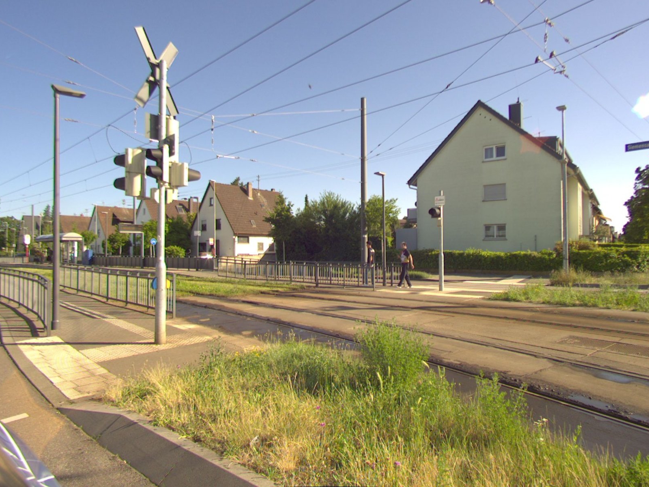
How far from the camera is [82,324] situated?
8316 millimetres

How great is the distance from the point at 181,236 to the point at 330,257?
2608 cm

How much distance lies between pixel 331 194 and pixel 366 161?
9621 millimetres

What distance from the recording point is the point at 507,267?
22625 millimetres

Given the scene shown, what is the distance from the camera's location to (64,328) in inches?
314

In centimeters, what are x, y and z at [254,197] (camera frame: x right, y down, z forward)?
(-951, -610, 5506)

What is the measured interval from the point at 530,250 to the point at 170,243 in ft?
130

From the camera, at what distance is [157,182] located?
6.49m

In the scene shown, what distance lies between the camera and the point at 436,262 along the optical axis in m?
25.4

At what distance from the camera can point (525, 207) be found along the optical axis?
2717 cm

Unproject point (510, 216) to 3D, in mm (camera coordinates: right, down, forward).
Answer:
(12863, -1851, 27673)

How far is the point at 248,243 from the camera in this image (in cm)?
4953

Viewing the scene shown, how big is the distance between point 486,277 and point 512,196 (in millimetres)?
8468

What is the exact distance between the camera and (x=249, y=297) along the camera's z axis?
13.2 meters

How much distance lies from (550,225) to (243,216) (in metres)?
35.0

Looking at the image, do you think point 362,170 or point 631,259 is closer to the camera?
point 631,259

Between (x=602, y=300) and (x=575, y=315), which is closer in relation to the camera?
(x=575, y=315)

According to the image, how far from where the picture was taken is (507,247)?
27.8m

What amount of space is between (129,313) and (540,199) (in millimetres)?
25793

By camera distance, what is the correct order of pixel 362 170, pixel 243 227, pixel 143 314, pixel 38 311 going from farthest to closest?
pixel 243 227 > pixel 362 170 > pixel 143 314 > pixel 38 311

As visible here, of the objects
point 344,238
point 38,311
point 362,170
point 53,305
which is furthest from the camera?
point 344,238

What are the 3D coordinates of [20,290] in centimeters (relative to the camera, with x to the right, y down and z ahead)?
(-783, 117, 1063)
